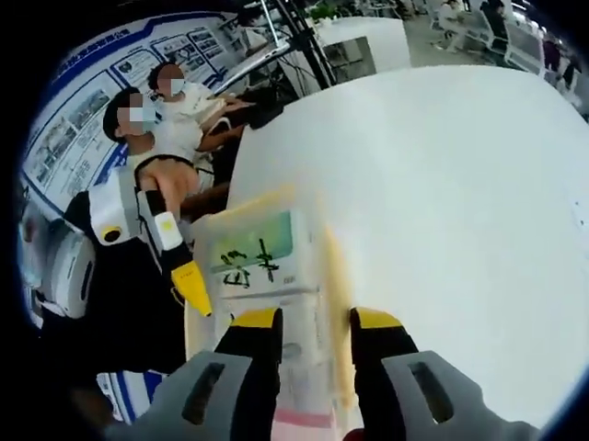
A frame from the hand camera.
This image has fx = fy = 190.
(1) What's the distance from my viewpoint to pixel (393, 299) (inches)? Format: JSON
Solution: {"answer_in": 7}
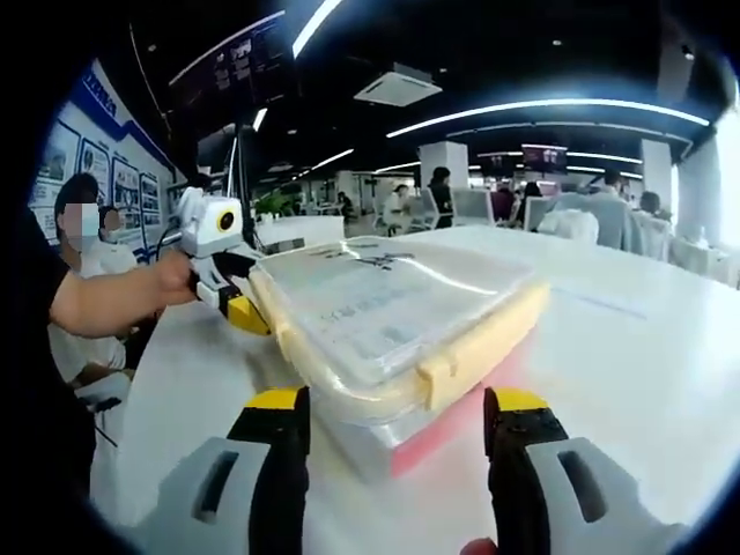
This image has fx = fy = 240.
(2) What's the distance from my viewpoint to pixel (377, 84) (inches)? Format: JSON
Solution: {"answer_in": 95}
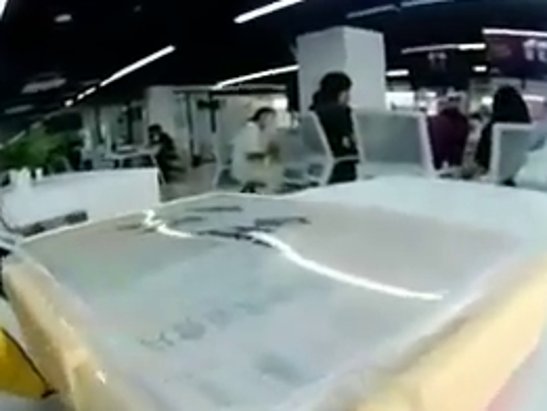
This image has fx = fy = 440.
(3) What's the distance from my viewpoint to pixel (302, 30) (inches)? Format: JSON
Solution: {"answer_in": 197}
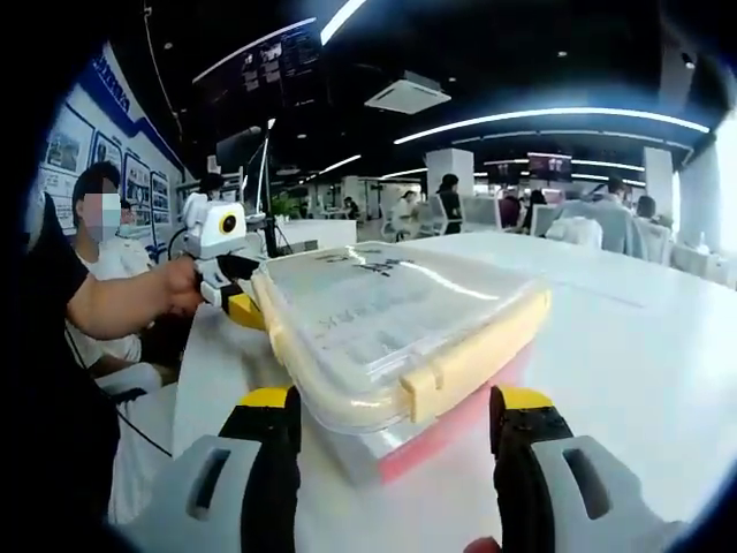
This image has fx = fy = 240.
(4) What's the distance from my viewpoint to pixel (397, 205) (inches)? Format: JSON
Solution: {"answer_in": 160}
